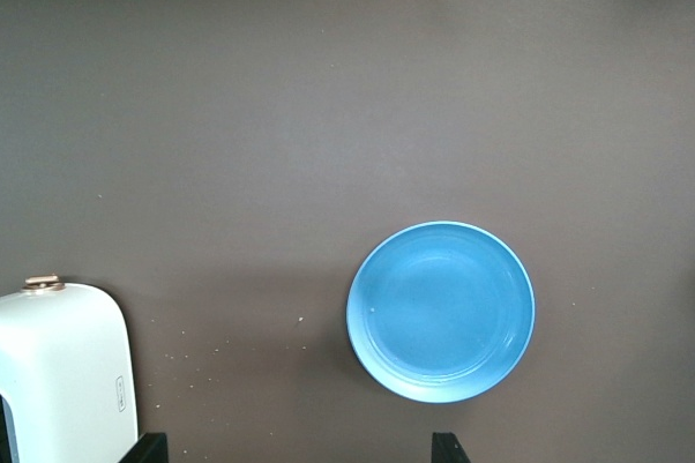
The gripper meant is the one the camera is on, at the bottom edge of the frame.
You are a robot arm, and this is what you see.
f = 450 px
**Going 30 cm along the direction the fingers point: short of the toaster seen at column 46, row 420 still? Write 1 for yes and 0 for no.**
0

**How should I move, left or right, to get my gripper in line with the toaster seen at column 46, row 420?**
left

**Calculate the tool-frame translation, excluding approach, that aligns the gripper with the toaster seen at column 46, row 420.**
left: 22.2 cm, down: 7.7 cm

